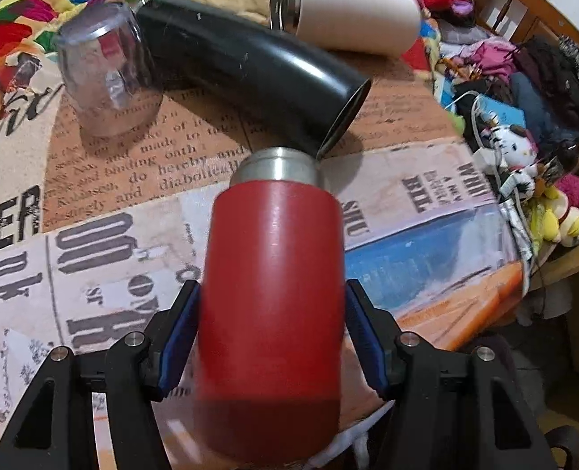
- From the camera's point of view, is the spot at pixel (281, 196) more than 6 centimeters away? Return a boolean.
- true
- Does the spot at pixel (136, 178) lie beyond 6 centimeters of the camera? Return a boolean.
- true
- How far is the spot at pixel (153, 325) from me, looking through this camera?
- ~8.2 centimeters
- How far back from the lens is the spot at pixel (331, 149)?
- ~18.4 centimeters
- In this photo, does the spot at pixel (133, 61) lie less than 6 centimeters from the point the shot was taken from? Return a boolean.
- false
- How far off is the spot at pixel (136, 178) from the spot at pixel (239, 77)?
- ~9.0 centimeters
